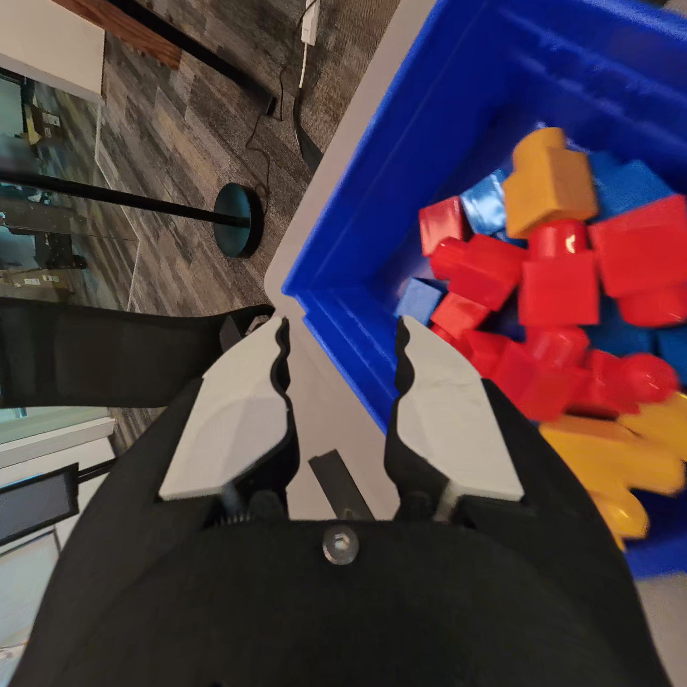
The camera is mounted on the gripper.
Give me the range from the camera to the pale bench at [323, 427]. No need to be exact. Don't use digits.

forty-five centimetres

How far is the pale bench at [323, 427] away from the deep blue plastic bin at [371, 208]? No need to be exact. Don't use digits.

thirty-three centimetres

Give me the difference in range between pixel [267, 260] and pixel [311, 265], the first being farther. No need to be exact. Don't use digits.

one hundred twenty-seven centimetres

Tell which is farther away: pixel [28, 259] or the deep blue plastic bin at [371, 208].

pixel [28, 259]

Give an estimate of the distance between pixel [591, 517] and pixel [311, 265]. No need to be exact. Don't use digits.

twenty-two centimetres

Give the depth of pixel [529, 166] relative to the camera. No need to be exact. Don't use digits.

seventeen centimetres

